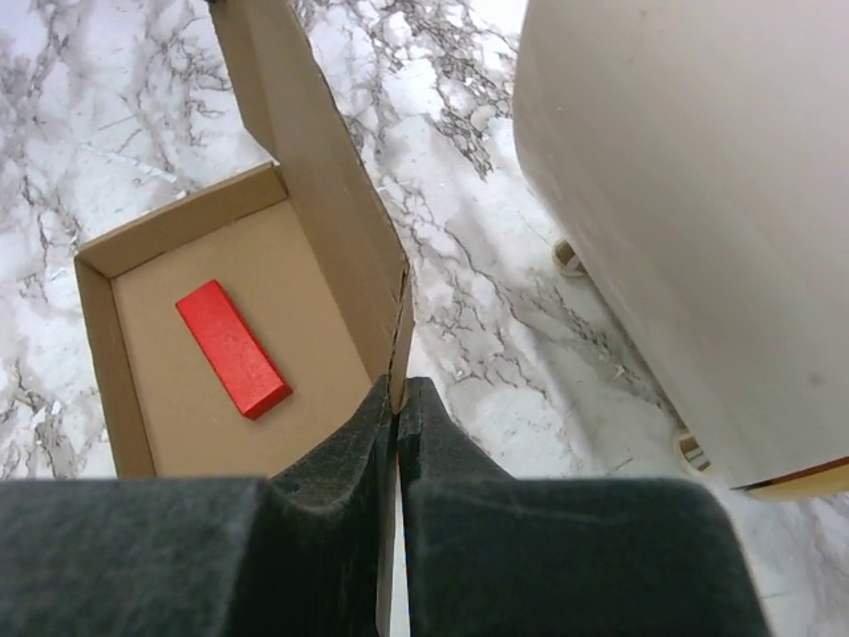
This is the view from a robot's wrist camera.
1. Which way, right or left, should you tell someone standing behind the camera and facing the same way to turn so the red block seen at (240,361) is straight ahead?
left
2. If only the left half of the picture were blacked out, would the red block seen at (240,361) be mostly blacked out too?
yes
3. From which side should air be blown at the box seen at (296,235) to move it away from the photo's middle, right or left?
right
